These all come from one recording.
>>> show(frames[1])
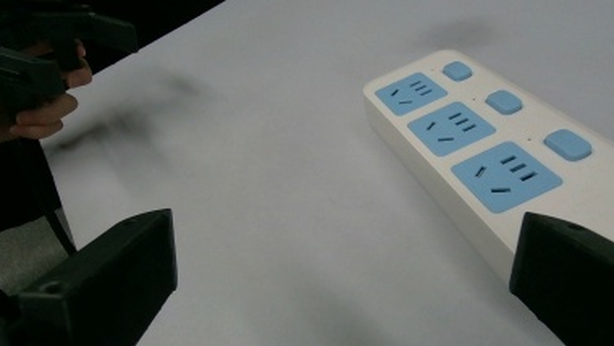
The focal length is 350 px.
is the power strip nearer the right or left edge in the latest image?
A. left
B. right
B
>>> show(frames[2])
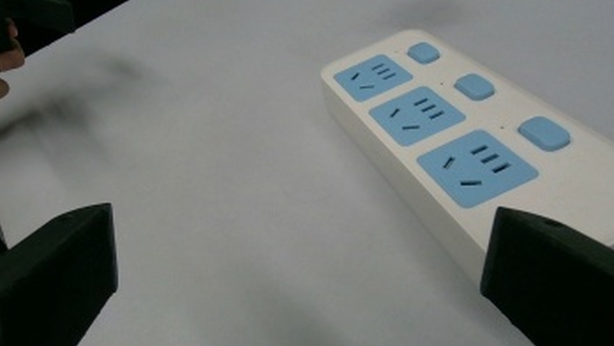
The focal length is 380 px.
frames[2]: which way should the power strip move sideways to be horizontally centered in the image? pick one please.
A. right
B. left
B
